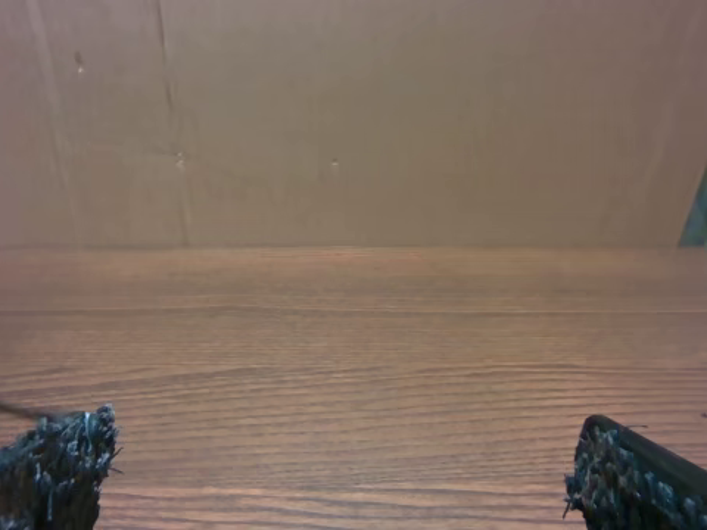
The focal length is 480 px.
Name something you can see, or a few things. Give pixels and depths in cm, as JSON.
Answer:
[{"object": "brown board wall", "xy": [351, 119], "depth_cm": 57.0}]

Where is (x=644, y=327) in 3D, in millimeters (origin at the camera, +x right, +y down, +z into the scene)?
(285, 61, 469)

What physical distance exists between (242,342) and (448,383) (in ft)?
0.61

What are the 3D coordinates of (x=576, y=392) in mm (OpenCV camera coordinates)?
(178, 102, 382)

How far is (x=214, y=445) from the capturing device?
1.068 ft

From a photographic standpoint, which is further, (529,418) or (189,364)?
(189,364)

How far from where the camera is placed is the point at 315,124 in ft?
1.87

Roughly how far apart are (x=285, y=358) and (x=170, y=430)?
112 millimetres

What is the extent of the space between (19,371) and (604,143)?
2.185 feet

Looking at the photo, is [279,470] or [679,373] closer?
[279,470]

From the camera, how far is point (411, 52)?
54.0 cm

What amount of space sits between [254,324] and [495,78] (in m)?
0.39

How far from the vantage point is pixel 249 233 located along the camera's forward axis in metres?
0.62

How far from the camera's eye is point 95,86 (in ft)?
1.78

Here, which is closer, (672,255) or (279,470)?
(279,470)

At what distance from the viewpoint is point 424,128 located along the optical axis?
1.892 ft

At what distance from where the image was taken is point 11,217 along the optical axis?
0.60 metres

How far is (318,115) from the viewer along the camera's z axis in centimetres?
56.6
